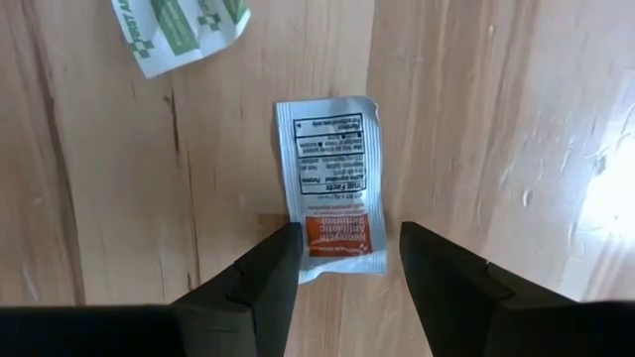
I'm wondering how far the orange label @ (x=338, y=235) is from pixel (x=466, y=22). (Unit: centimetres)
7.5
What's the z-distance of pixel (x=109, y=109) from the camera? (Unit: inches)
3.5
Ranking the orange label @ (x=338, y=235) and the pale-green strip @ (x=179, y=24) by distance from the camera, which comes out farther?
orange label
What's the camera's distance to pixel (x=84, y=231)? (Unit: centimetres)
9.6
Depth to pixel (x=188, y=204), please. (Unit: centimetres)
9.8
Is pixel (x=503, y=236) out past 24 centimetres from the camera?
no
